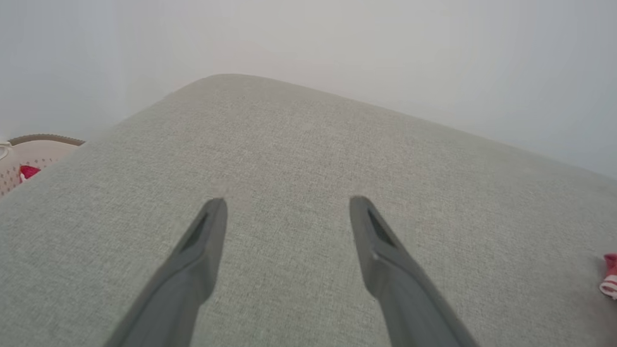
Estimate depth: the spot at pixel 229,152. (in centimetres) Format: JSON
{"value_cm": 32.1}

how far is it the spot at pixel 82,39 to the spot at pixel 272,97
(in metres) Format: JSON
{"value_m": 0.559}

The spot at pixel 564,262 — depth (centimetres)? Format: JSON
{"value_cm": 26.5}

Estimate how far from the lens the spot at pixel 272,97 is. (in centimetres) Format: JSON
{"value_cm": 44.8}

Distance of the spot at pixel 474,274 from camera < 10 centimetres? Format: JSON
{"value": false}

